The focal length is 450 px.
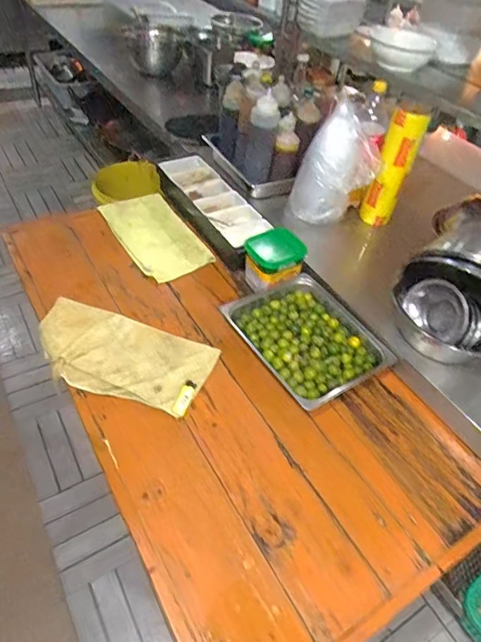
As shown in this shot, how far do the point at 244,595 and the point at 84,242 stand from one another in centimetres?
96.2

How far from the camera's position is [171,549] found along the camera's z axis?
0.725 metres

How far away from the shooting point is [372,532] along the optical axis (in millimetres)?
773

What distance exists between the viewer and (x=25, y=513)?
148.9 centimetres

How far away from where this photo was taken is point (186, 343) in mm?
1012

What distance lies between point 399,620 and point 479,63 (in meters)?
1.764

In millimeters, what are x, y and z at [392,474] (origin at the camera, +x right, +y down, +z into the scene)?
(287, 289, 848)

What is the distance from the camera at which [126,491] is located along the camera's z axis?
78.8 centimetres

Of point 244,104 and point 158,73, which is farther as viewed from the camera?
point 158,73

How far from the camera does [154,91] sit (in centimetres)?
229.6

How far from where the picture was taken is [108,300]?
110.9 cm

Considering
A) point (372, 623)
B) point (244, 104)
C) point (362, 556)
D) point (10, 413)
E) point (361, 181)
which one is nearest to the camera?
point (372, 623)

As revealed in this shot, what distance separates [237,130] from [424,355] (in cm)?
89.2

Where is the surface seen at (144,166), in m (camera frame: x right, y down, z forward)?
(-0.383, -0.617, 1.790)

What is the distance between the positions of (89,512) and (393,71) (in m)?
1.748

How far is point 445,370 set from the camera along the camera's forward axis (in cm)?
100.7

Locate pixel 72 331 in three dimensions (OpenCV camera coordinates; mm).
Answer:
(-378, 25, 1009)

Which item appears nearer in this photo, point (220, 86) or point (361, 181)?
point (361, 181)

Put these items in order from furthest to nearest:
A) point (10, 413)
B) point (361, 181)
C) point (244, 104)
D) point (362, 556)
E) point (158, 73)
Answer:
1. point (158, 73)
2. point (10, 413)
3. point (244, 104)
4. point (361, 181)
5. point (362, 556)

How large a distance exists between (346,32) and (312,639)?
186.4cm

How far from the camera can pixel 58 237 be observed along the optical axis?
122.3 cm

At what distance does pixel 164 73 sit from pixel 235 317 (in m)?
1.781

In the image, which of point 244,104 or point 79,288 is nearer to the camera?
point 79,288
